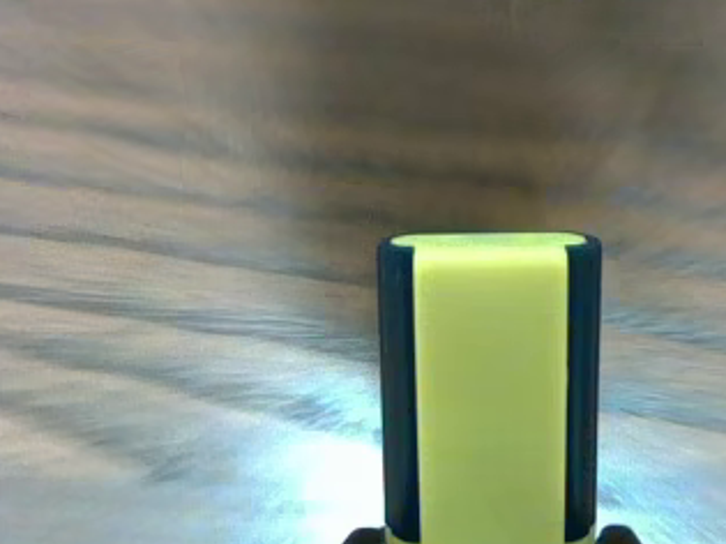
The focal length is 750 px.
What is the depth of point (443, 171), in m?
0.133
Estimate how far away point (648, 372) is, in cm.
14.0
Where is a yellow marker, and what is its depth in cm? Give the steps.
Pixel: (489, 296)
Edges: (386, 477), (593, 477)
Size in pixels = 593 − 386 = 207 px
True size ≈ 2.1 cm
Depth = focal length × true size ÷ size in pixels = 750 × 2.1 ÷ 207 = 7.6 cm
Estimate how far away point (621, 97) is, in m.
0.130
